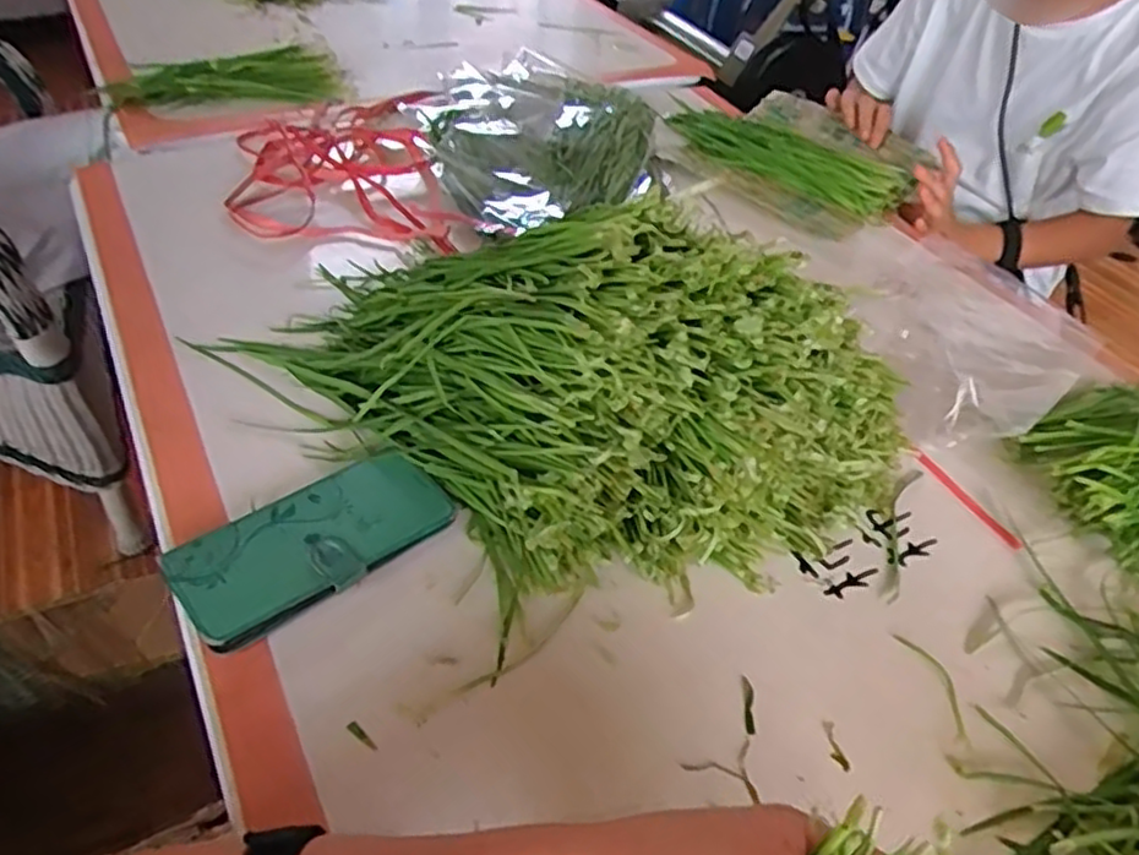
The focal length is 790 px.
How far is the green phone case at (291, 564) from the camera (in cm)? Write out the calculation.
Edge pixels: (183, 609), (436, 483)
Actual size ≈ 17.2 cm
Size in pixels = √((436 - 183)² + (609 - 483)²) = 283 px
Distance = focal length · actual size / size in pixels = 790 · 17.2 / 283 = 48.0 cm
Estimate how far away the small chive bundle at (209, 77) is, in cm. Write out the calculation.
Edge pixels: (101, 89), (343, 82)
Actual size ≈ 28.3 cm
Size in pixels = √((343 - 101)² + (89 - 82)²) = 242 px
Distance = focal length · actual size / size in pixels = 790 · 28.3 / 242 = 92.4 cm
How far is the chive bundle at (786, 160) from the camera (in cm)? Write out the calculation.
Edge pixels: (666, 118), (899, 202)
Actual size ≈ 28.6 cm
Size in pixels = √((899 - 666)² + (202 - 118)²) = 248 px
Distance = focal length · actual size / size in pixels = 790 · 28.6 / 248 = 91.1 cm
